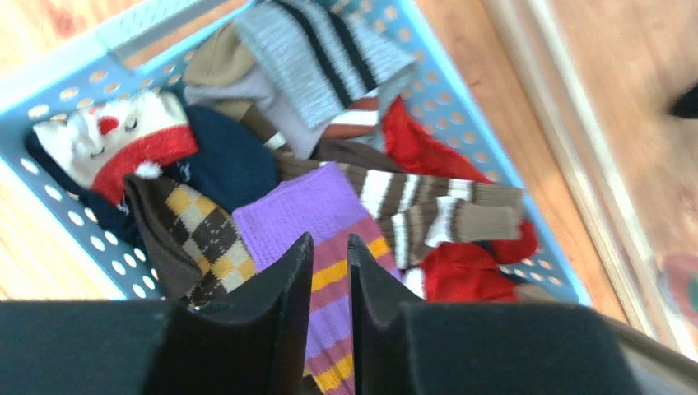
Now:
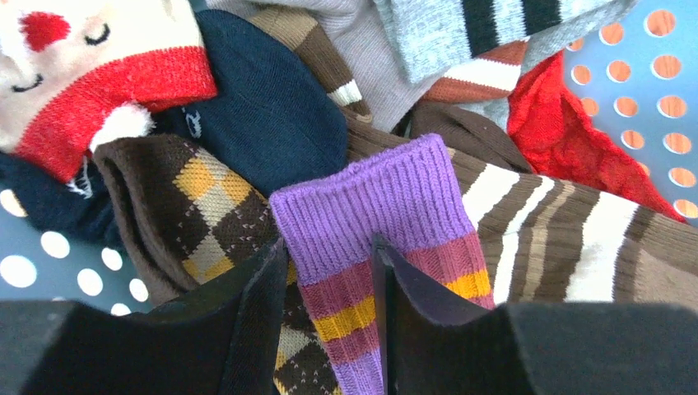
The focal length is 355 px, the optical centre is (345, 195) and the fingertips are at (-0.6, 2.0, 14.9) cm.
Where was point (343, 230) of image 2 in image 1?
[282, 228]
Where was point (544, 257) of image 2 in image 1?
[422, 224]
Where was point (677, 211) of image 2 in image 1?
[488, 178]
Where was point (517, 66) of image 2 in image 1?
[376, 111]
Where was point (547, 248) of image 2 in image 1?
[423, 217]
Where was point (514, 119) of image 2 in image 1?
[388, 143]
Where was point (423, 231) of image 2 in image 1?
[335, 221]
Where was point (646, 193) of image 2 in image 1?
[472, 173]
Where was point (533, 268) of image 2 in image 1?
[416, 233]
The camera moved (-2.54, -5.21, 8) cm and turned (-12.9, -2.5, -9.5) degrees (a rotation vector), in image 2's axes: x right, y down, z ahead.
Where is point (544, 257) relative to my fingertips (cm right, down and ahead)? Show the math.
In image 1: (422, 224)
Lens distortion: small
With the camera's turn undone = (422, 224) rotated by (12.9, 2.5, 9.5) degrees = (439, 158)
Disparity in x = 439 - 544 = -105 px
Pixels from centre = 439 - 345 = 94 px
Depth = (focal length * move right - pixels from centre * move ahead) / disparity = (355 * (-2.54) - 94 * 8) / (-105) = (-901.7 - 752) / (-105) = -1653.7 / (-105) = 15.7 cm
Right of the camera = (x - centre x) * depth / focal length = (544 - 345) * 15.7 / 355 = 8.8 cm
Down from the camera = (y - centre y) * depth / focal length = (257 - 195) * 15.7 / 355 = 2.7 cm
Offset = (right, down, depth) - fingertips = (8.8, 2.7, 15.7) - (-0.6, 2.0, 14.9) = (9.4, 0.7, 0.8) cm
Would closing now pinch that exact spot? no
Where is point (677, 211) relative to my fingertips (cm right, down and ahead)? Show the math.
In image 1: (488, 178)
Lens distortion: small
With the camera's turn undone = (488, 178) rotated by (12.9, 2.5, 9.5) degrees = (519, 122)
Disparity in x = 519 - 677 = -158 px
Pixels from centre = 519 - 345 = 174 px
Depth = (focal length * move right - pixels from centre * move ahead) / disparity = (355 * (-2.54) - 174 * 8) / (-158) = (-901.7 - 1392) / (-158) = -2293.7 / (-158) = 14.5 cm
Right of the camera = (x - centre x) * depth / focal length = (677 - 345) * 14.5 / 355 = 13.6 cm
Down from the camera = (y - centre y) * depth / focal length = (211 - 195) * 14.5 / 355 = 0.7 cm
Offset = (right, down, depth) - fingertips = (13.6, 0.7, 14.5) - (-0.6, 2.0, 14.9) = (14.2, -1.3, -0.4) cm
Would closing now pinch that exact spot? no
